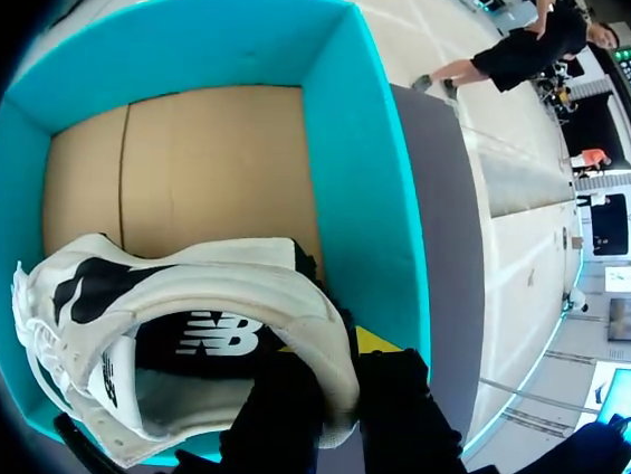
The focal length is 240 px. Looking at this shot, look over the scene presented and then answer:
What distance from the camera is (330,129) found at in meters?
0.19

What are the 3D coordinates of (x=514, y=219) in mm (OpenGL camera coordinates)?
(2031, 194, -1786)

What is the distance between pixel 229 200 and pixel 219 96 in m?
0.12

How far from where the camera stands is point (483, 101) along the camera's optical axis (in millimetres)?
1742

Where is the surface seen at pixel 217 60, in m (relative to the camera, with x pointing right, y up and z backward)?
(-0.100, 0.167, -0.165)

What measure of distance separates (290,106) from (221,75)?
3.48 inches

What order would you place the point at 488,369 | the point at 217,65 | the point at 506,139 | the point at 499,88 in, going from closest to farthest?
the point at 217,65 → the point at 499,88 → the point at 488,369 → the point at 506,139

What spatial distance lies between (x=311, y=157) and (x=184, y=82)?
168mm

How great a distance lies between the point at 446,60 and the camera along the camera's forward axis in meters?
1.58

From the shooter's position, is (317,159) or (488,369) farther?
(488,369)

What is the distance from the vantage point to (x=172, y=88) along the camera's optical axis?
0.18 meters

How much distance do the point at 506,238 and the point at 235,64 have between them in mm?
2427

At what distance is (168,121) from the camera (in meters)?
0.19

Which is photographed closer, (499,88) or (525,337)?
(499,88)

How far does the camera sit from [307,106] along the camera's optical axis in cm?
23.0

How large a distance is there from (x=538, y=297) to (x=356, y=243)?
375.1cm

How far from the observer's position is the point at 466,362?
33.6 centimetres

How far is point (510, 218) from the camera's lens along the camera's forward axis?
5.759 ft

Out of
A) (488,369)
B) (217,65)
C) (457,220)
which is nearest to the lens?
(217,65)

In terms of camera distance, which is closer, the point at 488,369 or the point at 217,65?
the point at 217,65

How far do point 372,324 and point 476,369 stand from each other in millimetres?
403

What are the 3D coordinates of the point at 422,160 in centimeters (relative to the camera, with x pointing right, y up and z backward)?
(15.7, 11.6, -31.3)

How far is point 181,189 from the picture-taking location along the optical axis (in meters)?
0.20
